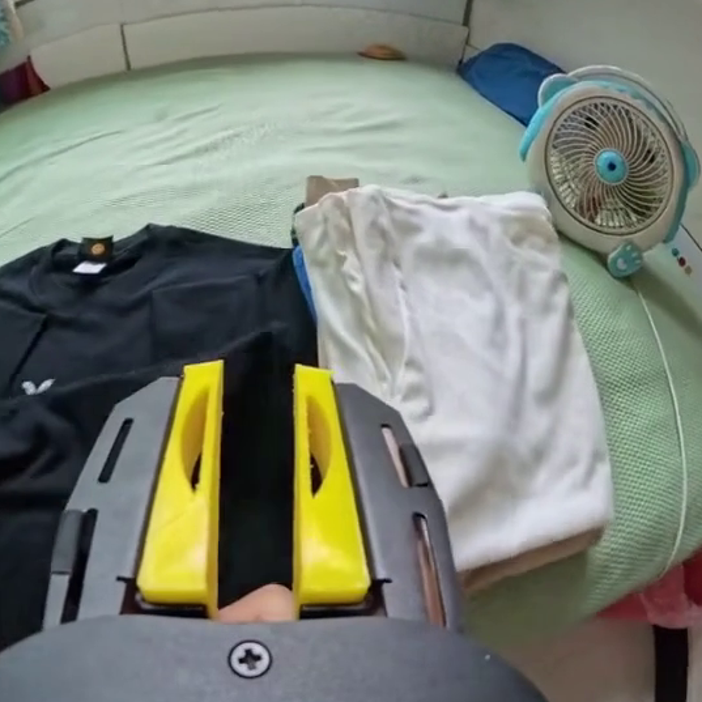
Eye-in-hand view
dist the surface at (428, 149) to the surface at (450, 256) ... 47 centimeters.
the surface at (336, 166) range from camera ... 56 centimeters.
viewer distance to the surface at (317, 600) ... 6 centimeters.
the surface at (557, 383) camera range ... 28 centimeters.
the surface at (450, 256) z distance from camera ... 29 centimeters.
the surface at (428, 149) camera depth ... 64 centimeters.
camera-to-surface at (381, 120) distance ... 71 centimeters.
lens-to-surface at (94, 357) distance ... 31 centimeters.
